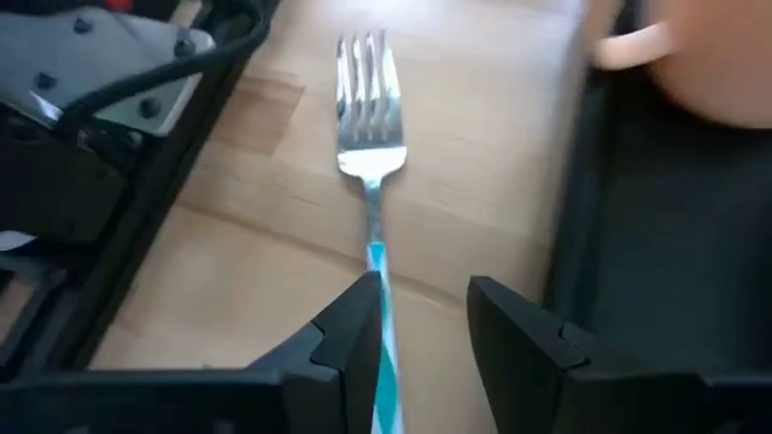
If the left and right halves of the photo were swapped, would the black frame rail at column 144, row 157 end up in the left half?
no
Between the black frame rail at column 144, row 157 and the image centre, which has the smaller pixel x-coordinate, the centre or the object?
the object
